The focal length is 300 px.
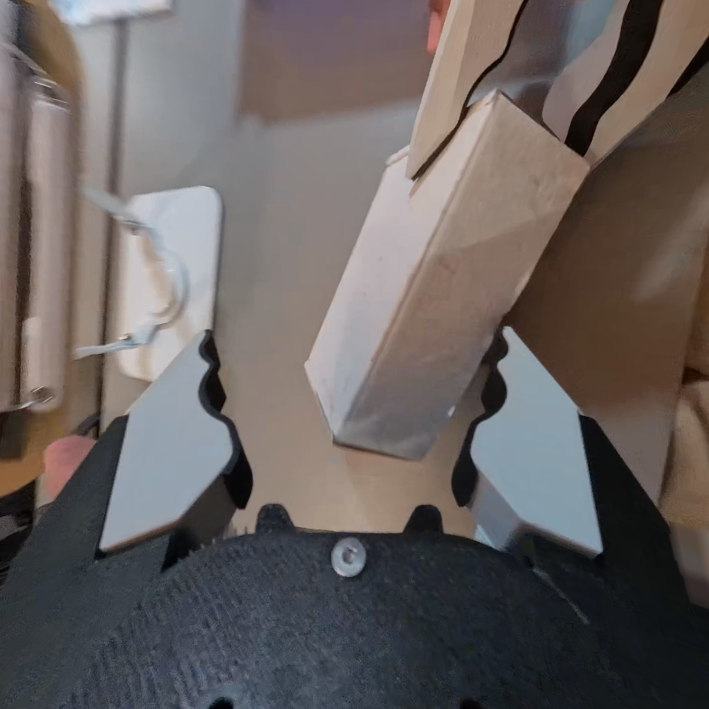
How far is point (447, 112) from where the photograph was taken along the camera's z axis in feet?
0.384

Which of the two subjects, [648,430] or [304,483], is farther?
[304,483]

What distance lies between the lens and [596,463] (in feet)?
0.231

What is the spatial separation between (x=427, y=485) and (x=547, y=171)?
207mm

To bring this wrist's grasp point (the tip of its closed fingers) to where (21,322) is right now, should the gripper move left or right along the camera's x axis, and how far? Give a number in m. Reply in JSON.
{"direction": "left", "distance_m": 0.214}

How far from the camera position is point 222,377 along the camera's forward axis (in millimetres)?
321

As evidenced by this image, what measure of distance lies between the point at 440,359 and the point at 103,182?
20.81 inches

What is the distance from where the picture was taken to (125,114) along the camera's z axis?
0.386 metres

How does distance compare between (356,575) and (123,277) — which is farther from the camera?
(123,277)

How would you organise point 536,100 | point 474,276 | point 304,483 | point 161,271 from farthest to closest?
point 161,271, point 304,483, point 536,100, point 474,276

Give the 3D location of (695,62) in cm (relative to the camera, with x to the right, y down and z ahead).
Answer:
(12.7, -10.9, 11.1)

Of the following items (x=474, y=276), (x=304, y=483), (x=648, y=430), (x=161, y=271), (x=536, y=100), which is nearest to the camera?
(x=474, y=276)

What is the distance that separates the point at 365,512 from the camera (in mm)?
251

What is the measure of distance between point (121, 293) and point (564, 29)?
0.508m

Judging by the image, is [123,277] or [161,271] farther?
[123,277]

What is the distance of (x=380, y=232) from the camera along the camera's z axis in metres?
0.161

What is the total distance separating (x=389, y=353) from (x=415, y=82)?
235 millimetres

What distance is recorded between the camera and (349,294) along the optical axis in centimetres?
17.3

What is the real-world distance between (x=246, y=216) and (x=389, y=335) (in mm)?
255

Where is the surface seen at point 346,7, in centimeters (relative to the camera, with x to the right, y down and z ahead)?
(-0.7, -29.6, 25.3)

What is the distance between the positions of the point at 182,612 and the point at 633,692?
0.203 feet

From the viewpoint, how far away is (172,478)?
0.067 meters

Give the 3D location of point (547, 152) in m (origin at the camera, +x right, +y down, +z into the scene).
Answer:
(0.074, -0.078, 0.115)

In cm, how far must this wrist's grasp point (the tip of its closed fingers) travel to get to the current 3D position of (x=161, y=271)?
30.5

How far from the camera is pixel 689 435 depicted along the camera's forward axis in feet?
0.657

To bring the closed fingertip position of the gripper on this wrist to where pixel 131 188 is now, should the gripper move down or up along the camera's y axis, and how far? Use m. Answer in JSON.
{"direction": "up", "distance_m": 0.200}

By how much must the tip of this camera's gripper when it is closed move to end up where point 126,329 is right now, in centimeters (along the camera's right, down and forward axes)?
(-29.5, -1.7, 23.2)
